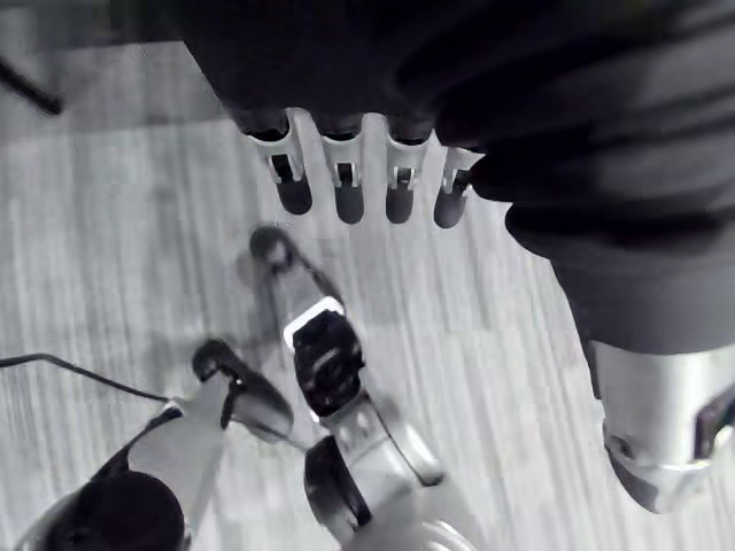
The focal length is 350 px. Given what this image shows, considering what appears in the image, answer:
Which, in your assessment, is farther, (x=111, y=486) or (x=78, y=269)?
(x=78, y=269)

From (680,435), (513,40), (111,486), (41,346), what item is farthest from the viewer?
(41,346)

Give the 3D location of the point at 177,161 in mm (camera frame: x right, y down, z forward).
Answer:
(-350, -218, 596)

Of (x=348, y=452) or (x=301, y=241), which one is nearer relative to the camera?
(x=348, y=452)

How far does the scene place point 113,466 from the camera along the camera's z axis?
269mm

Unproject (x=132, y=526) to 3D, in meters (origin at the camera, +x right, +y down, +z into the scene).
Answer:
(-0.172, 0.166, 0.238)

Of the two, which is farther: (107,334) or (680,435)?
(107,334)

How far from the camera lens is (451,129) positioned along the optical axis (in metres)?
0.064

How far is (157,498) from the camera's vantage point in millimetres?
258

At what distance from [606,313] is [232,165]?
638 mm

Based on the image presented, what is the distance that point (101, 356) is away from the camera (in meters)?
0.559

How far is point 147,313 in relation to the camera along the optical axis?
576 mm

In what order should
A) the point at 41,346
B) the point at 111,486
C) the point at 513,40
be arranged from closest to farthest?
the point at 513,40, the point at 111,486, the point at 41,346

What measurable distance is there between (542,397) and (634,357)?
0.639 metres

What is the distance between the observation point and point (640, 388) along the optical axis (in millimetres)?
125

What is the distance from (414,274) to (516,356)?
25.8 cm

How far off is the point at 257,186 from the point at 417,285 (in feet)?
1.124

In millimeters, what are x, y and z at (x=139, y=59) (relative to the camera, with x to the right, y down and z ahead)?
(-419, -398, 595)

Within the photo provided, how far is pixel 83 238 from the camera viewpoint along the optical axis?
56.9cm

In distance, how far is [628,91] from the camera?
46 millimetres

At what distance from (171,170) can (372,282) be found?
401 mm

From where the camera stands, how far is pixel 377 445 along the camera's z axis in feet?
0.905

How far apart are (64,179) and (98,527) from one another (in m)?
0.588
